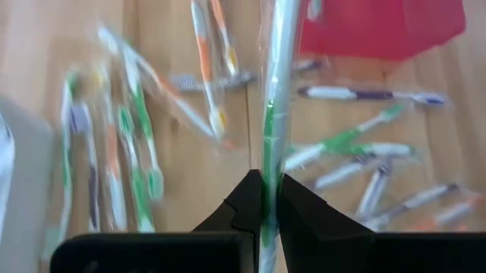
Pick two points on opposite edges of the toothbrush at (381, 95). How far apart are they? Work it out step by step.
Real size ≈ 18.7 cm
Opposite edges: (297, 90), (445, 99)
Size in pixels = sqrt((445 - 297)^2 + (99 - 90)^2) = 148 px
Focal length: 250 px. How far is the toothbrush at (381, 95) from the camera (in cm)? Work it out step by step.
Distance from the camera = focal length * real size / size in pixels = 250 * 18.7 / 148 = 31.6 cm
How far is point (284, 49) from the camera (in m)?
0.08
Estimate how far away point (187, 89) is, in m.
0.27
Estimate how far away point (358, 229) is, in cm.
6.0
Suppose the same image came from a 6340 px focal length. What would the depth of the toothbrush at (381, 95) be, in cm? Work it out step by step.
Distance from the camera = focal length * real size / size in pixels = 6340 * 18.7 / 148 = 801.1 cm
